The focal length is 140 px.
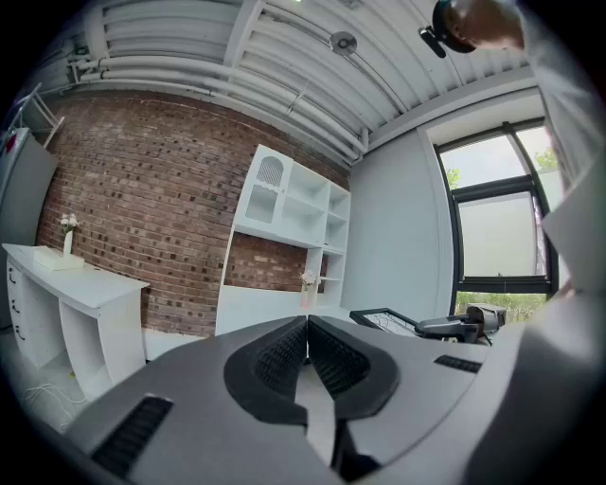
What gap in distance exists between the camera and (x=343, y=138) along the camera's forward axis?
163.9 cm

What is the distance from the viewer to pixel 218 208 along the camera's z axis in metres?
1.071

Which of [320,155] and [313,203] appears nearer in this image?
[313,203]

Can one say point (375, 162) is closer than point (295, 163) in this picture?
No

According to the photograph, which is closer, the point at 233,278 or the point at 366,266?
the point at 233,278

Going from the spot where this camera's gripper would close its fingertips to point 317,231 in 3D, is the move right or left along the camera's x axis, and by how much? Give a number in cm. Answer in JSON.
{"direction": "right", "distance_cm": 10.2}

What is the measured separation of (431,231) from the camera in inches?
40.29

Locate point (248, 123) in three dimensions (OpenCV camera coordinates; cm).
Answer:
(-61.6, -131.0, 122.3)

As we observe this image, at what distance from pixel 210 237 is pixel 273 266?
594 mm

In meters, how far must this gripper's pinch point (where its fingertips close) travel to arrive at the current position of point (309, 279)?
0.988

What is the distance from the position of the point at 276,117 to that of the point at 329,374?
1.899 meters

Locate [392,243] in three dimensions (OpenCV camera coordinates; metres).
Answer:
(0.878, -0.003, 1.318)

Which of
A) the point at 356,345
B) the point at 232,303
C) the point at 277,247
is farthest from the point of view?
the point at 277,247

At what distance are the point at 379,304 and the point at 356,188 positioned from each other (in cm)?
151.1

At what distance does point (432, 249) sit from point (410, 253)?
0.657 ft

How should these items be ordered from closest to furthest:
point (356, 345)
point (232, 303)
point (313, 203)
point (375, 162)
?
point (356, 345) → point (232, 303) → point (313, 203) → point (375, 162)

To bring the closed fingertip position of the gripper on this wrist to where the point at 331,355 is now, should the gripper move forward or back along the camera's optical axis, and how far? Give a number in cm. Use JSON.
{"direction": "back", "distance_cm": 3.4}

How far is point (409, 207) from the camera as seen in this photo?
122.4 centimetres

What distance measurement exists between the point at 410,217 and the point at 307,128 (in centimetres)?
149.2

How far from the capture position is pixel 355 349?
0.060m

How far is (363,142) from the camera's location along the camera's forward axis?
1538 mm

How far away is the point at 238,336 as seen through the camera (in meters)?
0.072

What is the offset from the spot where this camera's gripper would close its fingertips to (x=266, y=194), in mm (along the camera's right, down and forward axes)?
(-289, -413, 877)

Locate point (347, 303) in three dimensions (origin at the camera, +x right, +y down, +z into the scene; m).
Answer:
(0.497, 0.711, 1.608)

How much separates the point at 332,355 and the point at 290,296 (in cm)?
127.2

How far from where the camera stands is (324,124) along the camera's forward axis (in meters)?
1.415

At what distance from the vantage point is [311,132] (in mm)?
1443
